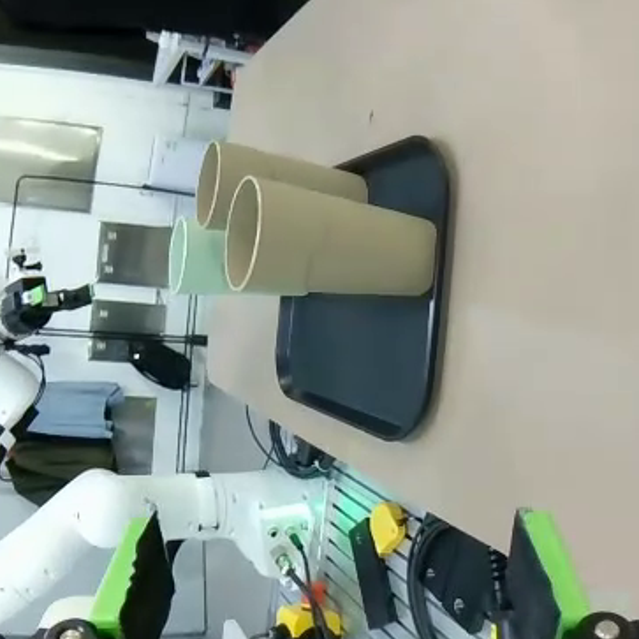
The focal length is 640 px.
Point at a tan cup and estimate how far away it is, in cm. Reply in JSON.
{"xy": [296, 242], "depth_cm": 44.2}
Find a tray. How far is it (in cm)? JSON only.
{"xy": [354, 356], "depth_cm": 63.4}
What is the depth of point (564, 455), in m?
0.38
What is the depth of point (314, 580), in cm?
98.0
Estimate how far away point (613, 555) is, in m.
0.33
